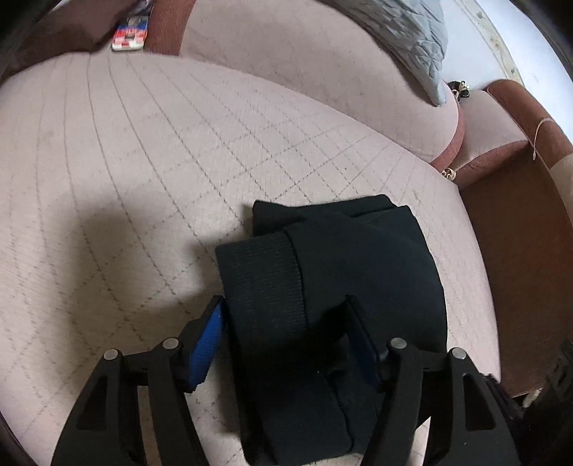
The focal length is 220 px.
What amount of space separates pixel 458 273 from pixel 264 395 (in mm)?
386

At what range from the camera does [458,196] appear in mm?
503

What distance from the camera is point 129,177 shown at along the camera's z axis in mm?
137

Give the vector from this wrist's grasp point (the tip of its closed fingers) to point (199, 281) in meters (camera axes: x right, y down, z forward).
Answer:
(-0.056, -0.008, 0.006)

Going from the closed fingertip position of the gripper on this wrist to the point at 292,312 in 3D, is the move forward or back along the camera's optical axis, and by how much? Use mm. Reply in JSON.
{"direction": "back", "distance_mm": 27}

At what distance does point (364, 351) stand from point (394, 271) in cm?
8.0

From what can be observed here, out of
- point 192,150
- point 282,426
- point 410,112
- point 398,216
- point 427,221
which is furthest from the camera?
point 410,112

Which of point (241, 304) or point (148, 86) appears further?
point (148, 86)

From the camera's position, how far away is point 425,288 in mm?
154

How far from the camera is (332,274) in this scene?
0.117 m

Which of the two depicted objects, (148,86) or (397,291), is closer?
(397,291)

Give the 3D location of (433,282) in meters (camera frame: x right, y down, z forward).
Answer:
(0.132, 0.036, 0.162)

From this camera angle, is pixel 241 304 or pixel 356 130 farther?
pixel 356 130

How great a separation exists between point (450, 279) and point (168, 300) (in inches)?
14.83

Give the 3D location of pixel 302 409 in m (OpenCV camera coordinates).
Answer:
(0.009, 0.084, 0.087)

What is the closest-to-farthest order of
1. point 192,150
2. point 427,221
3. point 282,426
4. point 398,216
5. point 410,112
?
point 282,426 → point 192,150 → point 398,216 → point 427,221 → point 410,112

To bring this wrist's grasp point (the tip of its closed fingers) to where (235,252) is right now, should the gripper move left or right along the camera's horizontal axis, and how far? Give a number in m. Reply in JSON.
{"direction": "left", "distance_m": 0.025}

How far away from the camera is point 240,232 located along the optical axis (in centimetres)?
16.4

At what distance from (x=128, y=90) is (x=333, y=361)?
1.085ft

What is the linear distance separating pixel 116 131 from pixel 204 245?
0.149 metres

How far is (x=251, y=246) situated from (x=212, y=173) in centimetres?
9.7

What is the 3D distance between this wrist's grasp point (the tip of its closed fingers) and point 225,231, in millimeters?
67

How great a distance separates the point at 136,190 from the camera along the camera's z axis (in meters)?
0.137

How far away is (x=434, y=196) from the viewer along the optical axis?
1.224 ft

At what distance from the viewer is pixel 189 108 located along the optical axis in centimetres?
19.3

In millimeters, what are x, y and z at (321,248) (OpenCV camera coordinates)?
(20, 4, 119)

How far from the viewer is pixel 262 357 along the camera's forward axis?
94mm
